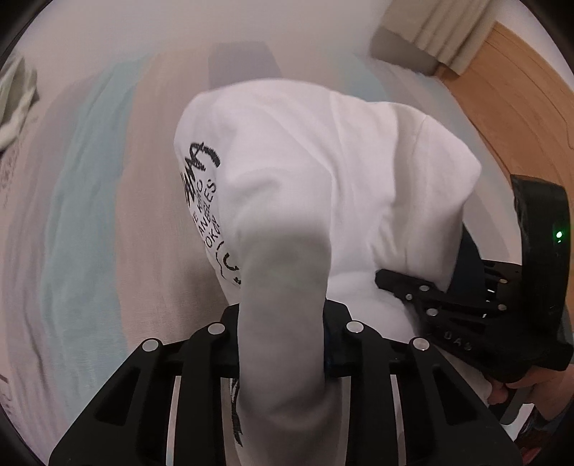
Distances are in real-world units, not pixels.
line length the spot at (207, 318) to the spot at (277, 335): 14 centimeters
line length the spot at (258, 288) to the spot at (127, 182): 24 centimeters
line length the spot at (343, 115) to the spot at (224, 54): 47 centimeters
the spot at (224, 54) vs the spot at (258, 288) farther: The spot at (224, 54)
